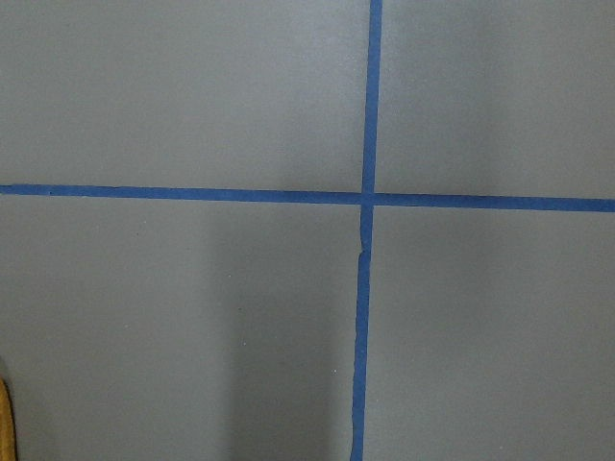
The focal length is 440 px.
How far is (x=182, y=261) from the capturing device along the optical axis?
0.384 m

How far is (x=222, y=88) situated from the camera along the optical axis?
38.6 centimetres

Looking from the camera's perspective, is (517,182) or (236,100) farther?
(236,100)

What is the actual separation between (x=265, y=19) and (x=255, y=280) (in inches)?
8.85

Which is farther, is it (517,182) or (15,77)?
(15,77)

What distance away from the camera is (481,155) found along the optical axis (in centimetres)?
35.2

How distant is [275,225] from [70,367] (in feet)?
0.734

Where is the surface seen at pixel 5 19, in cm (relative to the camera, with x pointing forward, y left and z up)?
(42.1, 29.0, 20.0)

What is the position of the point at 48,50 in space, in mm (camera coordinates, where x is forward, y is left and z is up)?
(412, 242, 167)

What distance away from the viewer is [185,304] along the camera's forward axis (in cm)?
38.2

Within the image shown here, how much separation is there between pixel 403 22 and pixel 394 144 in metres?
0.102

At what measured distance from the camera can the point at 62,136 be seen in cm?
40.6

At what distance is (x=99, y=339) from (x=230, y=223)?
156 mm

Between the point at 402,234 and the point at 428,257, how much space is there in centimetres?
2.7

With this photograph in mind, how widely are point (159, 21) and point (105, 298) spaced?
252 millimetres

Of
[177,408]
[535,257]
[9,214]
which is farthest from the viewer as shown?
[9,214]

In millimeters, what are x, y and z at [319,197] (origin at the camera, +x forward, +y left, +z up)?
(369, -9, 26)

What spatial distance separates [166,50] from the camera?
0.395 m

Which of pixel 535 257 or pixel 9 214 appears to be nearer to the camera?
pixel 535 257

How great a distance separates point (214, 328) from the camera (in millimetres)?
377

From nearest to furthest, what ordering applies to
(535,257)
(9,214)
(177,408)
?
(535,257)
(177,408)
(9,214)

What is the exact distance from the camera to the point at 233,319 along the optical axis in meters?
0.375

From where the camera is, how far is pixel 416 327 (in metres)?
0.353
